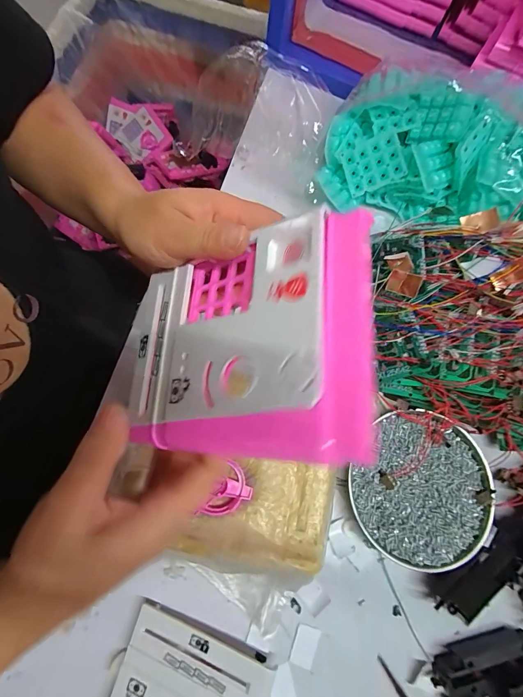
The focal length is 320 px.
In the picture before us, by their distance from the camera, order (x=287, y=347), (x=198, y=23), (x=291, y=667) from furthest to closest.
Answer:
1. (x=198, y=23)
2. (x=291, y=667)
3. (x=287, y=347)

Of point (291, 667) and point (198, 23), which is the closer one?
point (291, 667)

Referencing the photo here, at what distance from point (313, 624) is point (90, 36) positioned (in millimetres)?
1296

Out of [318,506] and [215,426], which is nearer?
[215,426]

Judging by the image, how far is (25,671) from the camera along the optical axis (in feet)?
0.838

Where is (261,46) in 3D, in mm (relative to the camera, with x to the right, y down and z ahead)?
(0, -300, 316)

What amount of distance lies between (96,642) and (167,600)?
63 millimetres

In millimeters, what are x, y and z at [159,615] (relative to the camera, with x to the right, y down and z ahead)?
(-85, 220, 263)

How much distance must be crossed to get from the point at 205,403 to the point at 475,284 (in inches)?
10.90

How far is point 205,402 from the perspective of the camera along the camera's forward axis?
6.85 inches

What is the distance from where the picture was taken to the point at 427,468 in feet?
1.018

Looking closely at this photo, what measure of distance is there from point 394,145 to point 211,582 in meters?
0.461

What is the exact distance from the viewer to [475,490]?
0.301 metres

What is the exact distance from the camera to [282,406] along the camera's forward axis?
0.146 m

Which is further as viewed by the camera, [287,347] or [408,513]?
[408,513]

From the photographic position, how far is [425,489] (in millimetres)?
304

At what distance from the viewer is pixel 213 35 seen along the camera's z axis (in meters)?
0.869

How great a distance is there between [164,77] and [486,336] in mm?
1244

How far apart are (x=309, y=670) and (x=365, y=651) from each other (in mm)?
52

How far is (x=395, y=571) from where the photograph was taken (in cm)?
29.6

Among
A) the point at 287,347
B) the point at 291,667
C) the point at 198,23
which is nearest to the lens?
the point at 287,347

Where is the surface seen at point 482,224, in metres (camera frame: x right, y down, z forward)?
(0.209, -0.117, 0.302)

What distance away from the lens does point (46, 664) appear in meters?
0.259
